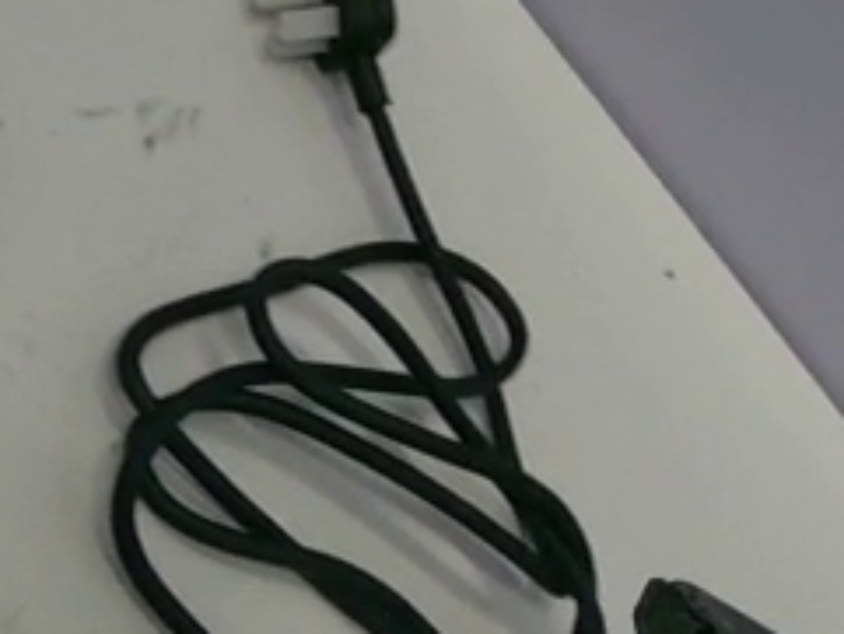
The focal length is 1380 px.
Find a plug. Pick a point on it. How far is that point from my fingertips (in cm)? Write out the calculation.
Where the fingertips would meet: pixel (238, 602), depth ≈ 14.9 cm
Plug: pixel (334, 12), depth ≈ 42.8 cm
Forward = object depth − fingertip depth = 42.8 − 14.9 = 27.9 cm
Right of the fingertips ≈ 1.9 cm
Down from the fingertips ≈ -15.1 cm
Distance = √(forward² + right² + down²) = √(27.9² + 1.9² + (-15.1)²) = 31.8 cm
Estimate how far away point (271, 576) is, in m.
0.39
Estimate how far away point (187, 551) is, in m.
0.38
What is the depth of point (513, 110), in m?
0.51
